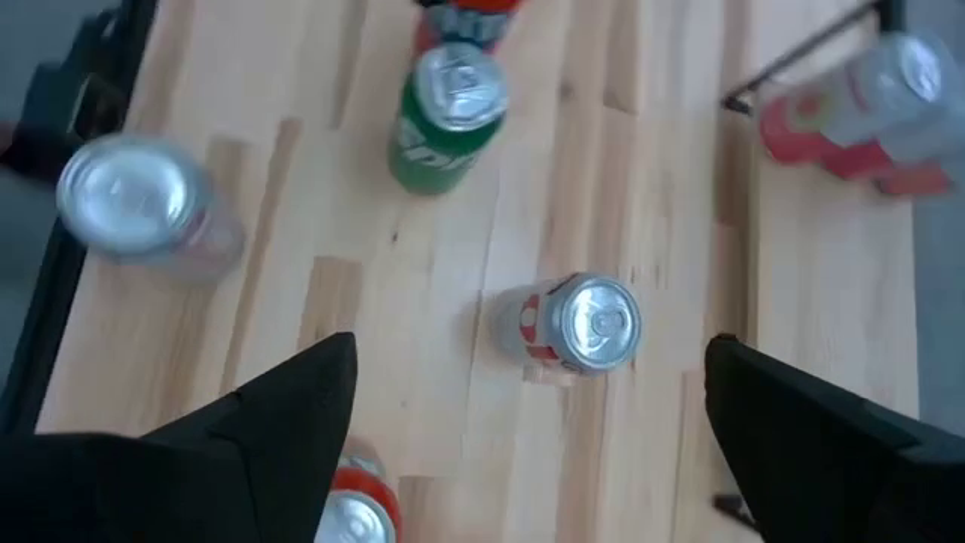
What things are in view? Several drink cans, a wooden surface, black gripper jaws and a dark metal frame.
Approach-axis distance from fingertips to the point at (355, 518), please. Approximately 3.3 in.
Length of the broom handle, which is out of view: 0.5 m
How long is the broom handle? 0.5 m
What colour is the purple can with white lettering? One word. Green
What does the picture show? A dark two-jawed gripper hangs over a pale wooden surface with several drink cans scattered on it.
